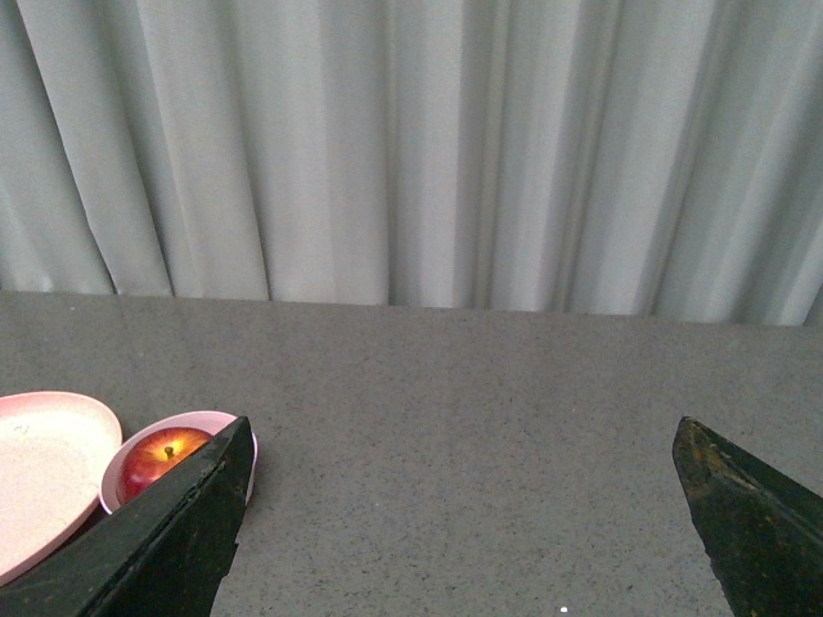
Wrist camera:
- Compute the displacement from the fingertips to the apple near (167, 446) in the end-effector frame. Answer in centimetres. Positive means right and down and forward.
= -20.2, 22.3, 22.0
